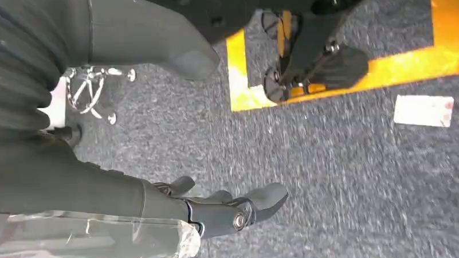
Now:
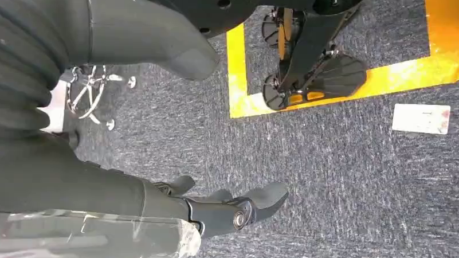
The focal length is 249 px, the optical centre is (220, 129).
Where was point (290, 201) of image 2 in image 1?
[292, 193]
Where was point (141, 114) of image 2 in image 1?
[142, 108]
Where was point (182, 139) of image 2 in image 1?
[184, 133]
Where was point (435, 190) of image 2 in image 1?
[436, 181]
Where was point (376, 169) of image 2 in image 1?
[378, 161]
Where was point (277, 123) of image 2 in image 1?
[278, 116]
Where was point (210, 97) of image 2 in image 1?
[210, 90]
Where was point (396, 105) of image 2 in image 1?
[398, 96]
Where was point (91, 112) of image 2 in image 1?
[92, 107]
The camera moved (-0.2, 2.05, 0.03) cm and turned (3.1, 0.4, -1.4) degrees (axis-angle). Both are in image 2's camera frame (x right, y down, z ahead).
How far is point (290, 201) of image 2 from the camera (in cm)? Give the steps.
Match in image 1: (292, 193)
Lens distortion: small
Corrected for the turn = (292, 193) rotated by (-3.1, -0.4, 1.4) degrees = (289, 209)
Parallax in y = 209 - 201 = 8 px, too small to triangulate
Depth by eye ≈ 62.8 cm
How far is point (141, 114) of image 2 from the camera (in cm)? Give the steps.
Match in image 1: (142, 108)
Lens distortion: small
Corrected for the turn = (142, 108) rotated by (-3.1, -0.4, 1.4) degrees = (141, 120)
Parallax in y = 120 - 114 = 6 px, too small to triangulate
Depth by eye ≈ 97.0 cm
